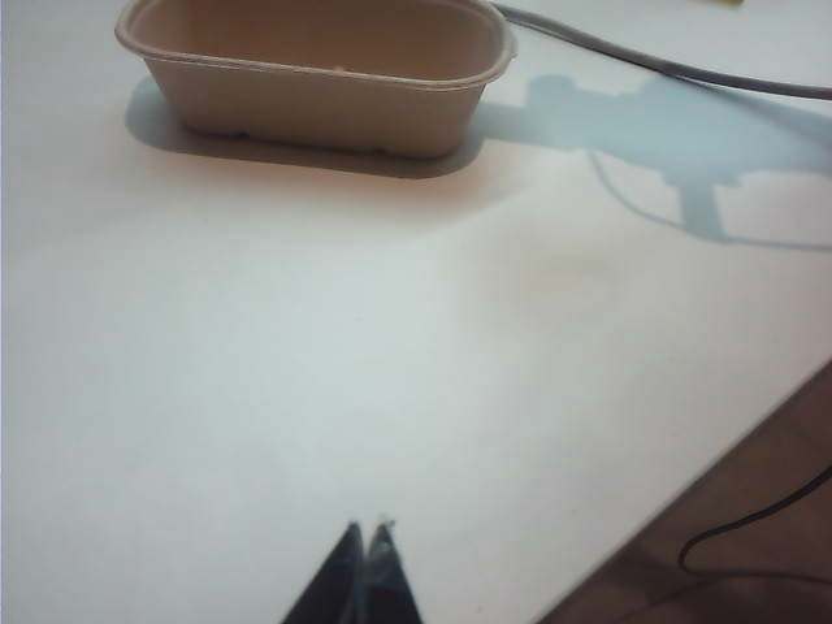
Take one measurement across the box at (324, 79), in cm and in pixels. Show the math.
Actual size ≈ 15.8 cm
Edges: (154, 79), (497, 79)
Size in pixels = 497 − 154 = 343 px
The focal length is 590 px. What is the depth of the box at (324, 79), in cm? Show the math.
Distance = focal length × actual size ÷ size in pixels = 590 × 15.8 ÷ 343 = 27.2 cm
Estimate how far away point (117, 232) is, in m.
0.25
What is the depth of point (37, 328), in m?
0.22
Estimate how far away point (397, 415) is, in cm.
20.2
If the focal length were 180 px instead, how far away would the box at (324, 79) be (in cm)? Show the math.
Distance = focal length × actual size ÷ size in pixels = 180 × 15.8 ÷ 343 = 8.3 cm
